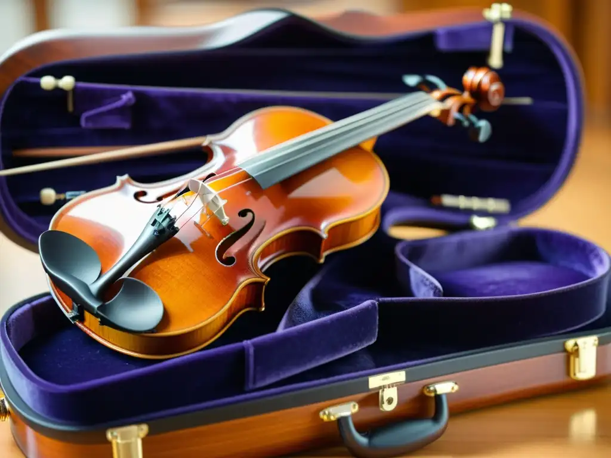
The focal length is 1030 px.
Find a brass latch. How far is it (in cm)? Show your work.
Pixel: (582, 357)
Edges: (581, 380), (583, 337)
Apparent size = √((583 - 581)² + (380 - 337)²) = 43 px
Physical size ≈ 3.8 cm
Distance = focal length · physical size / apparent size = 1030 · 3.8 / 43 = 91.0 cm
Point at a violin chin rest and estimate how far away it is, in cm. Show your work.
Pixel: (83, 274)
Edges: (39, 241), (154, 327)
Apparent size = √((154 - 39)² + (327 - 241)²) = 144 px
Physical size ≈ 11.2 cm
Distance = focal length · physical size / apparent size = 1030 · 11.2 / 144 = 80.1 cm
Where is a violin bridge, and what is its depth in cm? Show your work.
Pixel: (210, 199)
Edges: (192, 179), (228, 222)
Apparent size = √((228 - 192)² + (222 - 179)²) = 56 px
Physical size ≈ 4.7 cm
Distance = focal length · physical size / apparent size = 1030 · 4.7 / 56 = 86.4 cm
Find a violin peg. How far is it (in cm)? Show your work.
Pixel: (423, 79)
Edges: (403, 78), (447, 84)
Apparent size = √((447 - 403)² + (84 - 78)²) = 44 px
Physical size ≈ 4.7 cm
Distance = focal length · physical size / apparent size = 1030 · 4.7 / 44 = 110.0 cm
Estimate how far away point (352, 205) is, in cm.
95.3
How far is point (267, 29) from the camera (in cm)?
102.7
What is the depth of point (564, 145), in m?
1.14
